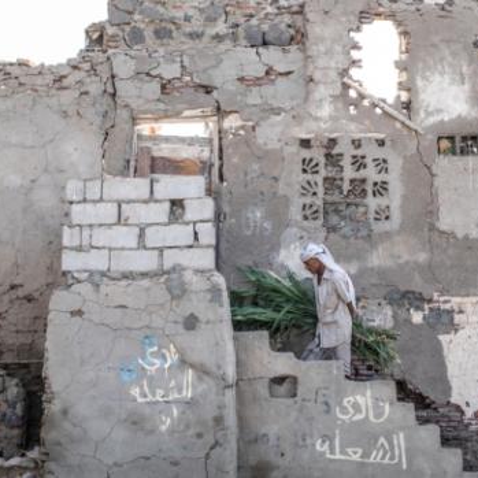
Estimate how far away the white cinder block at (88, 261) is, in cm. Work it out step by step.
Edges: (61, 260), (109, 260)
Actual span ≈ 37.4 cm
Span in the image = 109 - 61 = 48 px
Focal length ≈ 860 px
Depth = focal length × actual span / span in the image = 860 × 37.4 / 48 = 670.1 cm
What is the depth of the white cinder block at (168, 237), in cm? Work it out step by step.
Edges: (144, 237), (193, 235)
Actual span ≈ 39.0 cm
Span in the image = √((193 - 144)² + (237 - 235)²) = 49 px
Depth = focal length × actual span / span in the image = 860 × 39.0 / 49 = 684.5 cm
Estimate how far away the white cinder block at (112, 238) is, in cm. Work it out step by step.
Edges: (90, 237), (139, 237)
Actual span ≈ 38.3 cm
Span in the image = 139 - 90 = 49 px
Depth = focal length × actual span / span in the image = 860 × 38.3 / 49 = 672.2 cm
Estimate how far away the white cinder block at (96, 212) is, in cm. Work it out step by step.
Edges: (69, 214), (118, 212)
Actual span ≈ 38.7 cm
Span in the image = √((118 - 69)² + (214 - 212)²) = 49 px
Depth = focal length × actual span / span in the image = 860 × 38.7 / 49 = 679.2 cm
